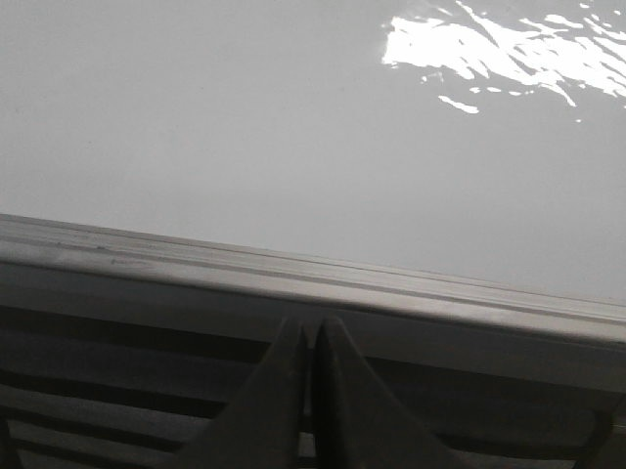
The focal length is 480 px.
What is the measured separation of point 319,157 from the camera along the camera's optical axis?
21.8 cm

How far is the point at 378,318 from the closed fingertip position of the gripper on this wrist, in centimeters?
9.6

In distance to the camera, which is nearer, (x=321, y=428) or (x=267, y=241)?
(x=321, y=428)

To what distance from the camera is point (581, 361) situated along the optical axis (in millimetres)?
214

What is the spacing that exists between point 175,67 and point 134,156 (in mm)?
45

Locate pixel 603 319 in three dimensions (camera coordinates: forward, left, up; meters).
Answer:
(0.209, -0.124, -0.045)

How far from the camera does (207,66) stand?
8.73 inches

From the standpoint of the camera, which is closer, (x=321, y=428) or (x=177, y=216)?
(x=321, y=428)

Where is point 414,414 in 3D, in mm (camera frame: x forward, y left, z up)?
(261, -54, -108)

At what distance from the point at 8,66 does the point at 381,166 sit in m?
0.175

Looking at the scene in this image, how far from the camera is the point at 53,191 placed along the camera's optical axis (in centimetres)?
21.5

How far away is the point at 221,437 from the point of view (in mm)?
67

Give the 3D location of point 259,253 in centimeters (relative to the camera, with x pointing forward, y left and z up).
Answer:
(21.4, 2.4, -1.7)

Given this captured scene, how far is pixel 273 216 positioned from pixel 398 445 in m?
0.156

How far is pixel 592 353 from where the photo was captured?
8.32 inches

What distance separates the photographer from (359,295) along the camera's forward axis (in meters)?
0.208

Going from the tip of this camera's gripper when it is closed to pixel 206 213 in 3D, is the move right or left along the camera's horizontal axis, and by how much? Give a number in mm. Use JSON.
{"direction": "left", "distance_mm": 47}

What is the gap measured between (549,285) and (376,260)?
7.7 cm

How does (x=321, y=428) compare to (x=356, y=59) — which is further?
(x=356, y=59)

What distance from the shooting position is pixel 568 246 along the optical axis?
21.5 cm

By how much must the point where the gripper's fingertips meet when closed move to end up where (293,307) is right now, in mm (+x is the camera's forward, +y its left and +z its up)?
(90, 8, -7)

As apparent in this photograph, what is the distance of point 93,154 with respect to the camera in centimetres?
21.7

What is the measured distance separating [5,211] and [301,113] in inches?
5.41

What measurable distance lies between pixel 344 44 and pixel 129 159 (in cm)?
11.1

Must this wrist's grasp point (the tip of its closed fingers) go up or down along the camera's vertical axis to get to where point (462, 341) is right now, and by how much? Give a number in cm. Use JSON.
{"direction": "down", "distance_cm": 2.2}
